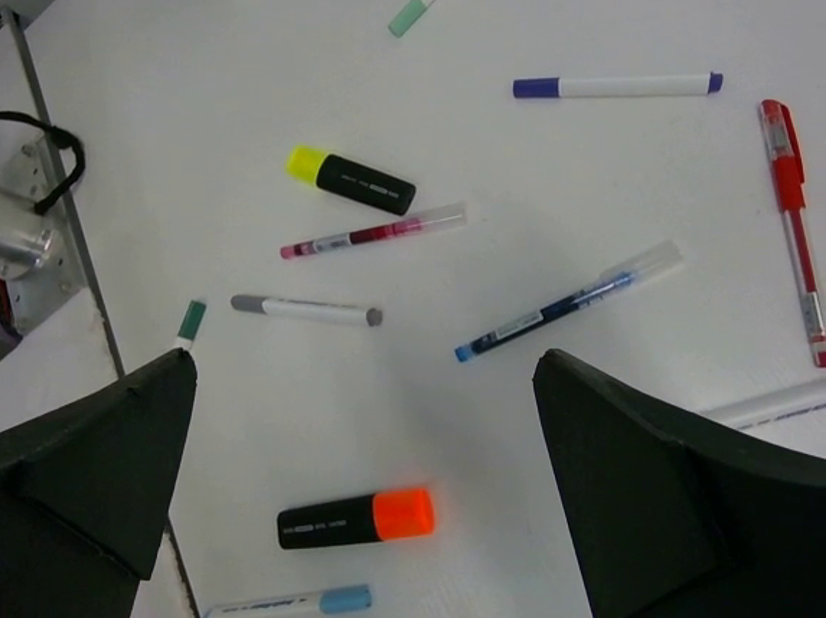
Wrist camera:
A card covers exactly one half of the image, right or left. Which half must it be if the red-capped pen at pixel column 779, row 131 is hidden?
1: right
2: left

1

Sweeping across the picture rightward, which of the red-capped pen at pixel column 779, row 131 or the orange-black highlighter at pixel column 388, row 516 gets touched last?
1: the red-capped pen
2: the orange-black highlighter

1

